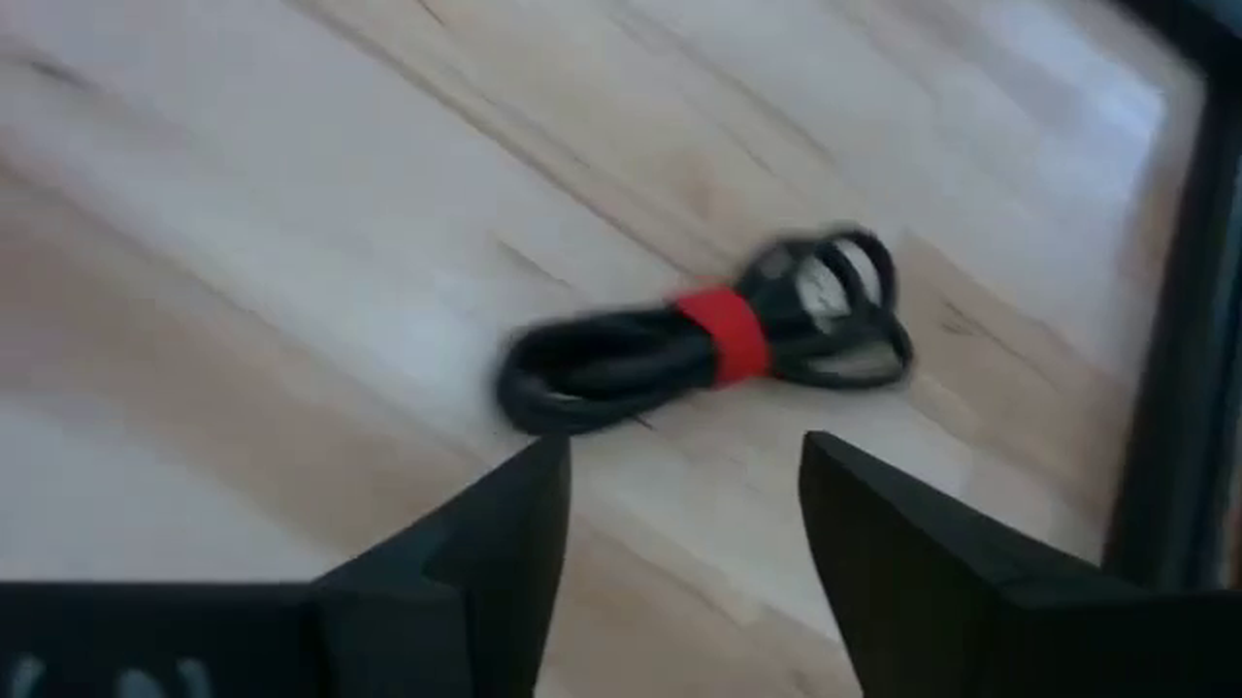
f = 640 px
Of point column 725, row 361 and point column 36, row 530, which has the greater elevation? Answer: point column 725, row 361
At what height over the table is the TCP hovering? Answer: about 6.2cm
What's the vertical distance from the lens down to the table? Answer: about 16.4cm
